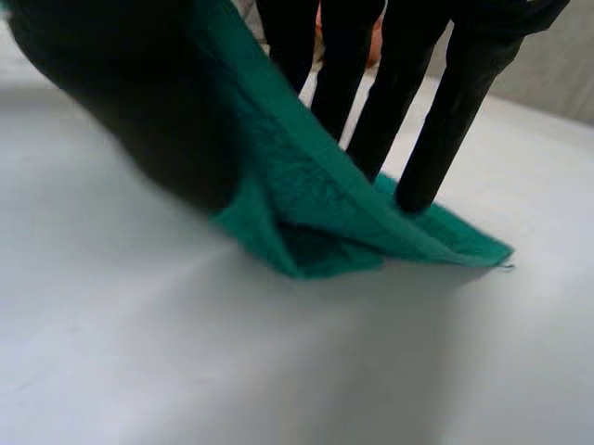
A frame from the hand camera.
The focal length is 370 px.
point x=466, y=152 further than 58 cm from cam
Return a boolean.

False

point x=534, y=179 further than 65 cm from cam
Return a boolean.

False

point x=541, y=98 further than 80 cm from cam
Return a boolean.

False

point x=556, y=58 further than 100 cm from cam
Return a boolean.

False

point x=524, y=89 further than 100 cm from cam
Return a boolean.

False

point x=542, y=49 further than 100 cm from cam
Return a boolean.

False

